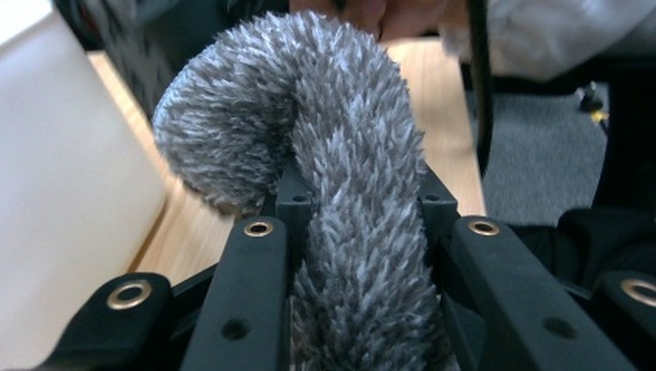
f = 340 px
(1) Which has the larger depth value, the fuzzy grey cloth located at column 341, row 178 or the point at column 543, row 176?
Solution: point at column 543, row 176
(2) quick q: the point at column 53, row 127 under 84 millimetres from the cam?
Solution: no
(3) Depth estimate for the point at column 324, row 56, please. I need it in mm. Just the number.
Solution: 90
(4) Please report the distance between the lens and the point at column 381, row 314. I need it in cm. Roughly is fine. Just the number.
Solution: 7
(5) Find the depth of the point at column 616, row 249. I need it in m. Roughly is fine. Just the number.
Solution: 0.28
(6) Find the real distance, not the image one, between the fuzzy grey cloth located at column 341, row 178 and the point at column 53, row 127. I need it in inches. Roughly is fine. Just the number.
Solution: 7
